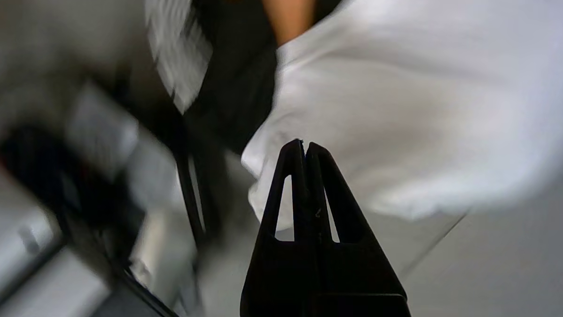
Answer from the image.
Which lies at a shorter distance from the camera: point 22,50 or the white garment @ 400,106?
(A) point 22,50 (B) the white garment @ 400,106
(B)
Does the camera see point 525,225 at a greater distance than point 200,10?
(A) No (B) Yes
(B)
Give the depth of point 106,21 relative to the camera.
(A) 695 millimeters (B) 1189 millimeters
(A)
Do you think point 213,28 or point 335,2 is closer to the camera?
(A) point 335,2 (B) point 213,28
(A)
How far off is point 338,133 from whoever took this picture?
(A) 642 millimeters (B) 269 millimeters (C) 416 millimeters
(B)
